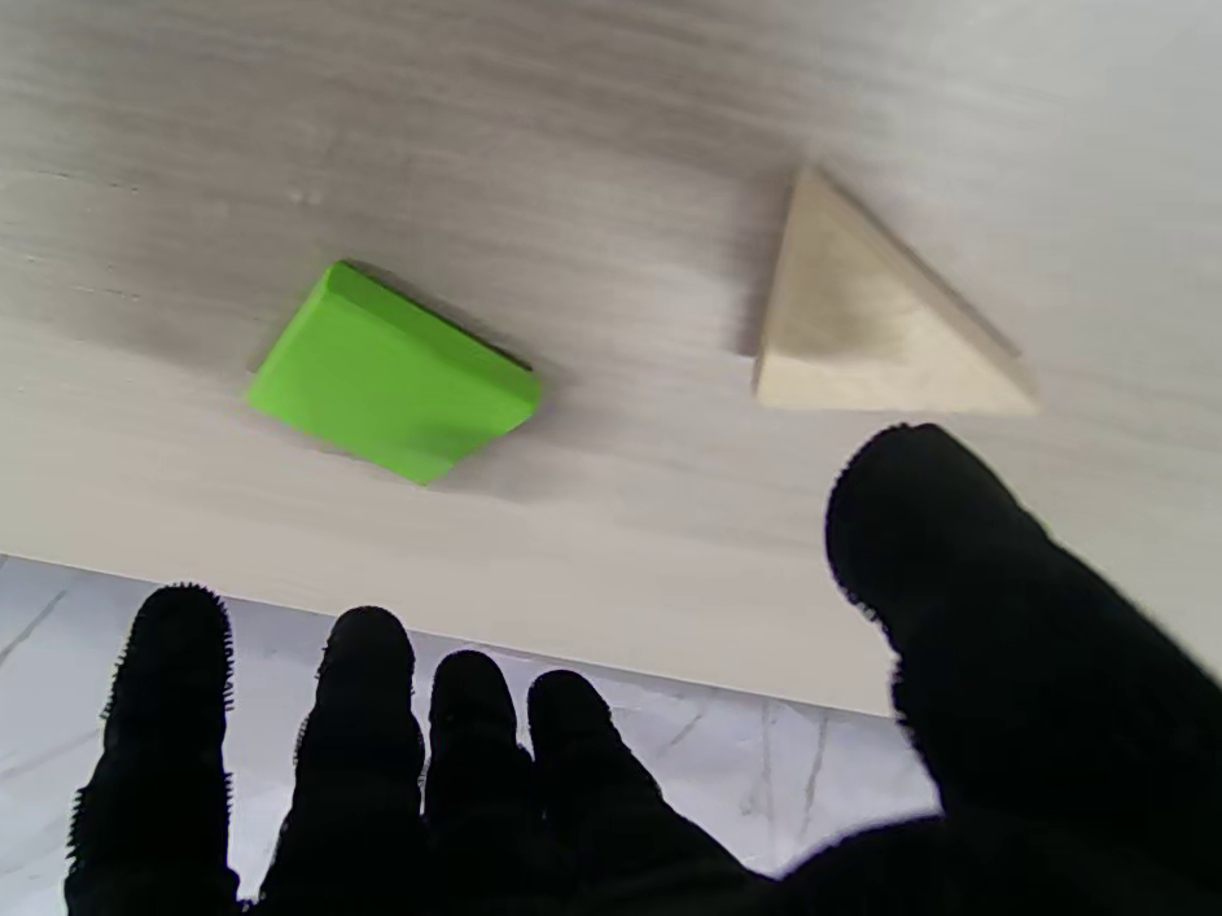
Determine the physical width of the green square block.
Approximately 48 millimetres.
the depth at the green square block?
Approximately 142 millimetres.
